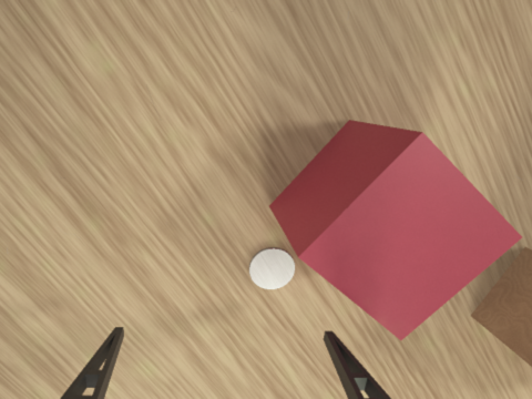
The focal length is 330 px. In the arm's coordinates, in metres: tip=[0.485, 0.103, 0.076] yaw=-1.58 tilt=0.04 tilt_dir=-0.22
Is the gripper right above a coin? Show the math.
Coin: pixel (272, 268)
Where the gripper would land: (221, 289)
Gap right in the image ≈ 0.023 m
Gap up in the image ≈ 0.013 m
Image right, in the arm's axes = (cos(yaw), sin(yaw)) = (cos(-1.58), sin(-1.58)) = (-0.009, -1.000)
Image up, in the arm's axes = (-sin(yaw), cos(yaw)) = (1.000, -0.009)
Move = gap right · image right + gap up · image up = 0.023 · (-0.009, -1.000) + 0.013 · (1.000, -0.009) = (0.013, -0.023) m
Goal = tip + move = (0.485, 0.103) + (0.013, -0.023) = (0.498, 0.080) m
Distance to move = √(0.013² + (-0.023)²) = 0.026 m
Lined up (within 0.02 m)? 0.026 ≥ 0.02, so no
